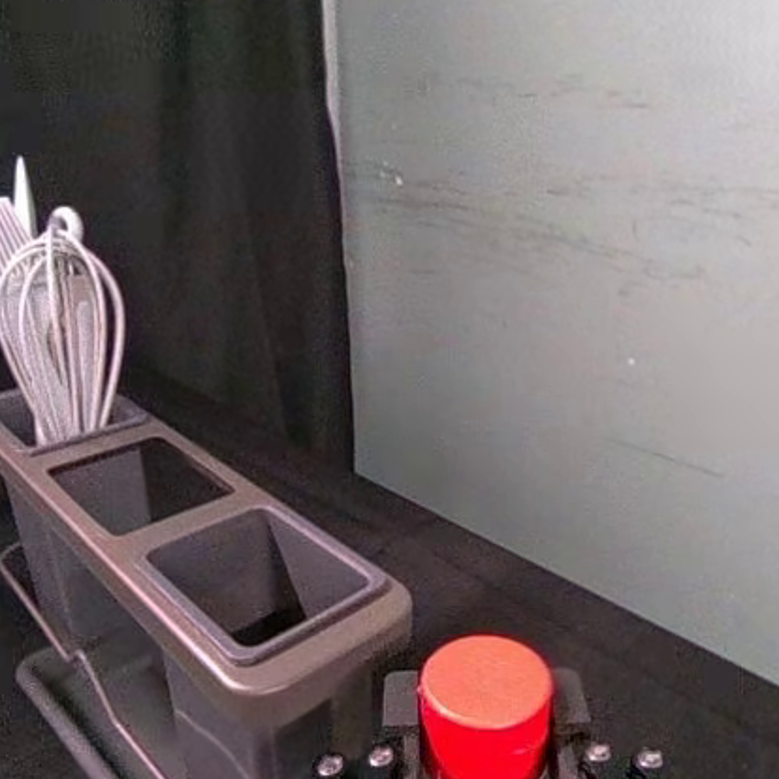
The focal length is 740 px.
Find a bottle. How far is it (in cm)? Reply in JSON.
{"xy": [488, 712], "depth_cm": 13.9}
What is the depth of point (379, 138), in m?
0.867
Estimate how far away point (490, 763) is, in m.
0.139
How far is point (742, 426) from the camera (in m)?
0.681
